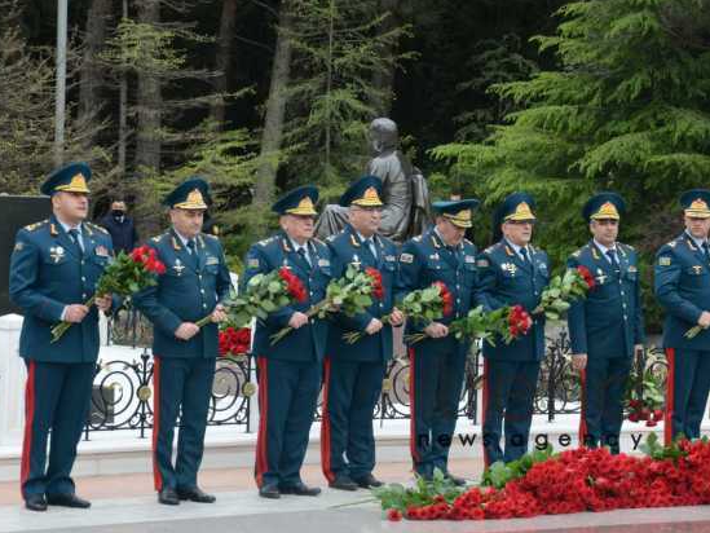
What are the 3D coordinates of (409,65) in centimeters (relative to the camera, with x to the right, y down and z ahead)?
(144, -532, 3782)

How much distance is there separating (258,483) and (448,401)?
5.06 ft

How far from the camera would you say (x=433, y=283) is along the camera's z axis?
10.1 m

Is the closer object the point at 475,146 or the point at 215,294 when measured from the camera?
the point at 215,294

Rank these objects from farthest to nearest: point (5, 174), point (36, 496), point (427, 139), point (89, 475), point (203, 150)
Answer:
point (427, 139) → point (203, 150) → point (5, 174) → point (89, 475) → point (36, 496)

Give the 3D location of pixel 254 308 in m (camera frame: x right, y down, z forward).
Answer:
(-0.64, 0.27, 9.13)

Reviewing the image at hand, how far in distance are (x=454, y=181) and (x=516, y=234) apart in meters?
21.9

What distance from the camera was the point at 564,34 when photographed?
94.3ft

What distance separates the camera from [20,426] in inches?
422

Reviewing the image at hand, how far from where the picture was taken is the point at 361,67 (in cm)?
3332

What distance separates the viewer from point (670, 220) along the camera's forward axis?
24.6 metres

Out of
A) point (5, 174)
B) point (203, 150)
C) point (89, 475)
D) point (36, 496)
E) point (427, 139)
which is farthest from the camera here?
point (427, 139)

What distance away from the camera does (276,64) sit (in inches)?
1319

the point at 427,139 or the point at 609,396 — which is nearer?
the point at 609,396

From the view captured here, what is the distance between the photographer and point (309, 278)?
9734 millimetres

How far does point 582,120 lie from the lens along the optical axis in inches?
1090

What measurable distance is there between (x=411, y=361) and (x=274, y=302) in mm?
1531

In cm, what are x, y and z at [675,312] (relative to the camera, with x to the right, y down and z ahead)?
(246, 35, 1096)

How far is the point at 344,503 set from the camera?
9.27 metres

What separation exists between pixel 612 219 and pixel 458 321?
1611 mm

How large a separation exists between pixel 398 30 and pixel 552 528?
24.8m

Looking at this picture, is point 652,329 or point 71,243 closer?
point 71,243

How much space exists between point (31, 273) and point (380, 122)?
8757mm
